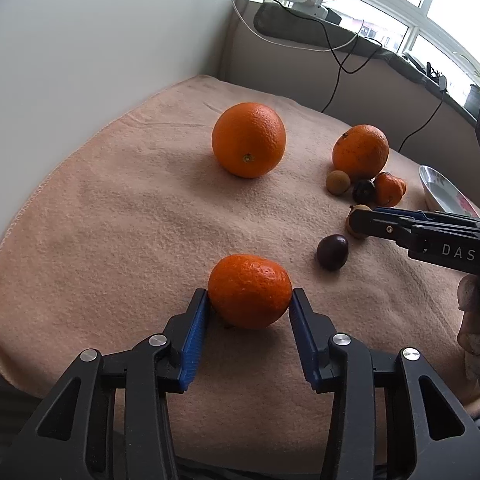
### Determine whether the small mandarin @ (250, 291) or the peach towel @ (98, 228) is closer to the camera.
the small mandarin

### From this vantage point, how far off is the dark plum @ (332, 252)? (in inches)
6.0 inches

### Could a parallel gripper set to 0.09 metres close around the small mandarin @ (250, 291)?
yes

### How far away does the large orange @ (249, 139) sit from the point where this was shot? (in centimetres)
16.6 centimetres

